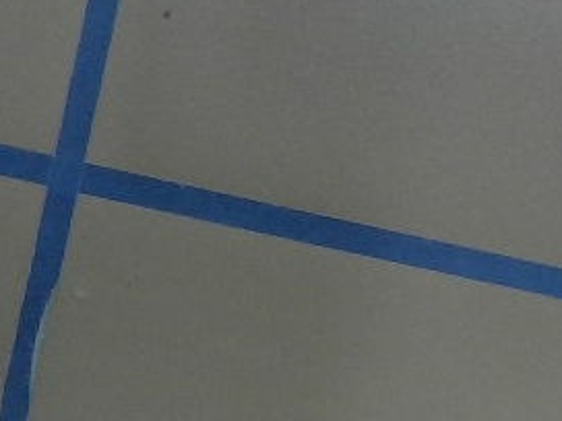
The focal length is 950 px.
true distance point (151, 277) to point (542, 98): 14.0 cm
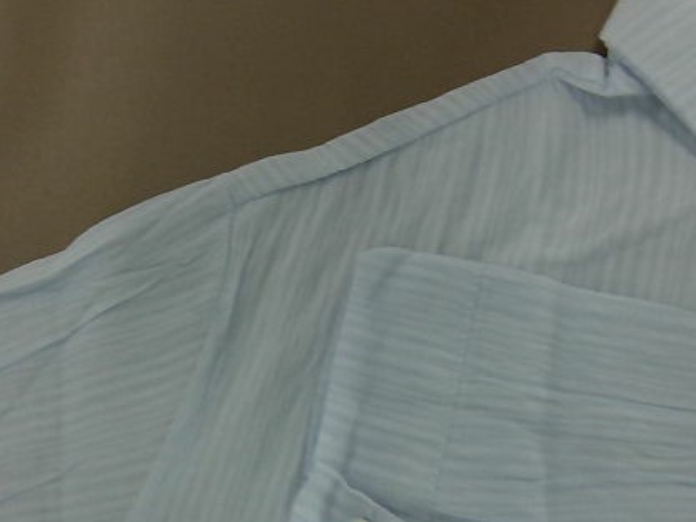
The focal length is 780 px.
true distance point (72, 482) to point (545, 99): 23.4 cm
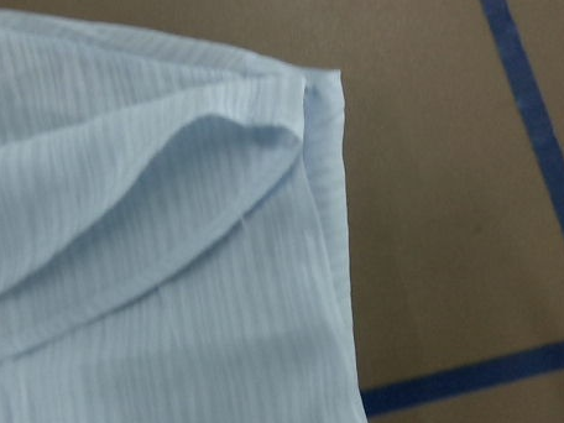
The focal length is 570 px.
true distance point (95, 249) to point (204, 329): 5.4 cm
